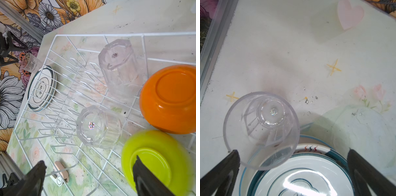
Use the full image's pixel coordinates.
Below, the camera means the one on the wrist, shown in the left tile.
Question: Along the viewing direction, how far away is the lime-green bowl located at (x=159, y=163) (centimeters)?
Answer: 15.3

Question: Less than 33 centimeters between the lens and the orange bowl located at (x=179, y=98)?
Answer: Yes

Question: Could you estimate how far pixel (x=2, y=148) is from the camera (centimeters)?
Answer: 60.0

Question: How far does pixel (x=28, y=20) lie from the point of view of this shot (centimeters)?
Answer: 64.7

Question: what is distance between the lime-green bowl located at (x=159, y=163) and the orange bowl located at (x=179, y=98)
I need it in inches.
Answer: 3.5

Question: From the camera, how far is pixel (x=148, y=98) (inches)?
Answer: 8.1

